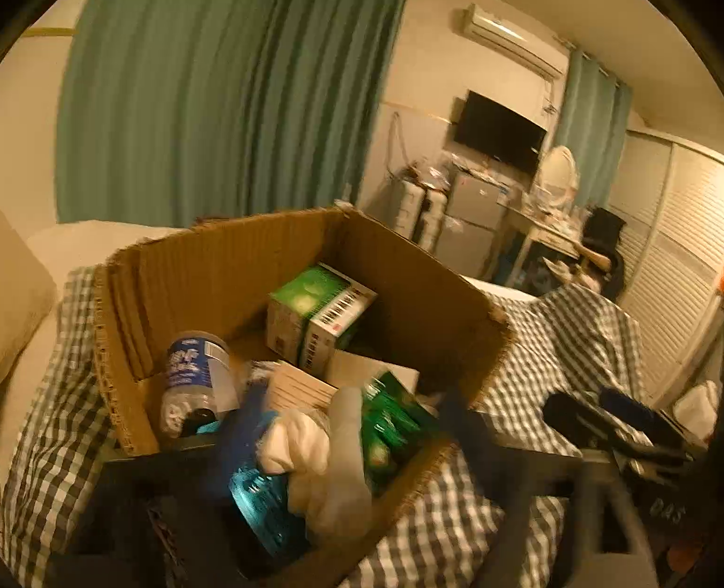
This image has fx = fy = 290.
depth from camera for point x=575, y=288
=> It's about 519 millimetres away.
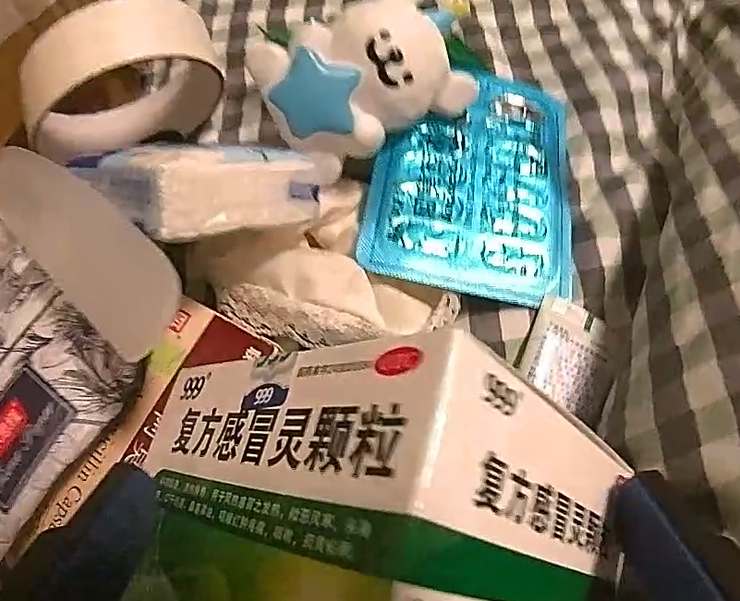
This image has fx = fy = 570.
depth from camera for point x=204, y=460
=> It's about 109 millimetres away.
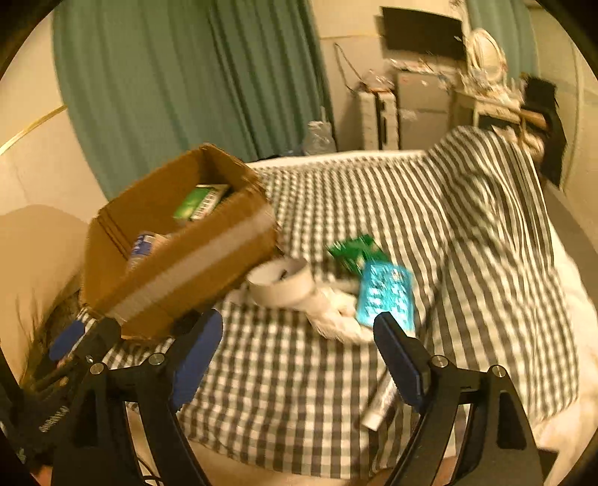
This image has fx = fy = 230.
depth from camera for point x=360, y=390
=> It's about 208 millimetres away.
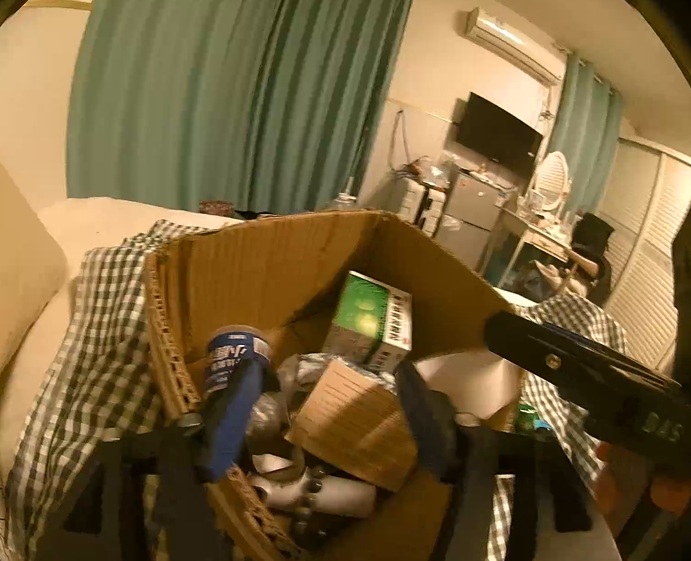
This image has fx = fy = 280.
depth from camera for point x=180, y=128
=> It's about 963 millimetres away.
